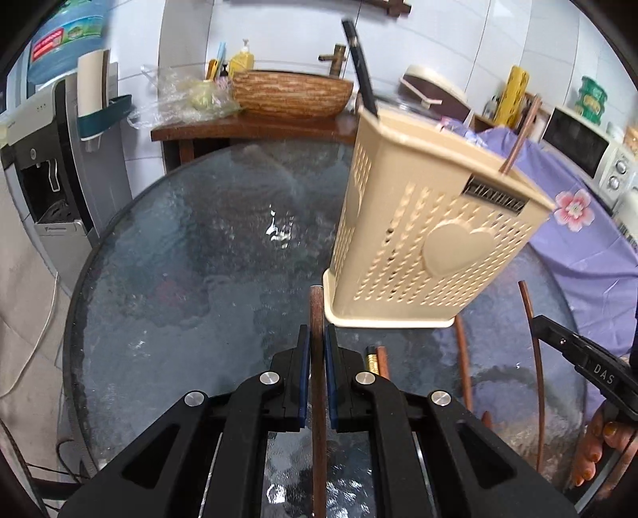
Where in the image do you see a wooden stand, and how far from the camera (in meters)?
(247,128), 0.549 meters

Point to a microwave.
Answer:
[578,148]

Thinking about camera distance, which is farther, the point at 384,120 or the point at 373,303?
the point at 373,303

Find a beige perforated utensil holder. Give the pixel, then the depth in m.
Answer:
[431,239], 0.130 m

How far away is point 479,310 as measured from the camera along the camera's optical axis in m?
0.243

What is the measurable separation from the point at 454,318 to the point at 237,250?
0.238 meters

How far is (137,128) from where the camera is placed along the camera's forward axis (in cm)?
46.3

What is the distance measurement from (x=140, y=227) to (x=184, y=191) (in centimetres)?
9.1

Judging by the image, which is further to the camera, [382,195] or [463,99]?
[463,99]

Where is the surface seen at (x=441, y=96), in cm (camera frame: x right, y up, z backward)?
(45.4, 63.4, -65.3)

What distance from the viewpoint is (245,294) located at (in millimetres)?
211

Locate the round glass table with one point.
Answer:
[180,259]

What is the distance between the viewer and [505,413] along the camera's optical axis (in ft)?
0.512

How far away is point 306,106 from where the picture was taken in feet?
1.847

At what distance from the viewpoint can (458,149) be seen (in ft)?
0.491

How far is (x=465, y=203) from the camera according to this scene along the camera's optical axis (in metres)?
0.111

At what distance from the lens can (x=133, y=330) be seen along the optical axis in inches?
6.37

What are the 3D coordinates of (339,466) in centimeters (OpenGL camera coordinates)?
(1.4, -13.5, -12.6)

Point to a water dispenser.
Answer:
(48, 159)

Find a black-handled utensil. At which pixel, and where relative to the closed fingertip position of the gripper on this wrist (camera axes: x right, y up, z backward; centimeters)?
[361,68], offset (2.7, 15.9, 1.8)

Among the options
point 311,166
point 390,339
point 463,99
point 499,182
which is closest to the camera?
point 499,182

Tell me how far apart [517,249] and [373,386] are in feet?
0.508

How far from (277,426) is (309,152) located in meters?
0.490
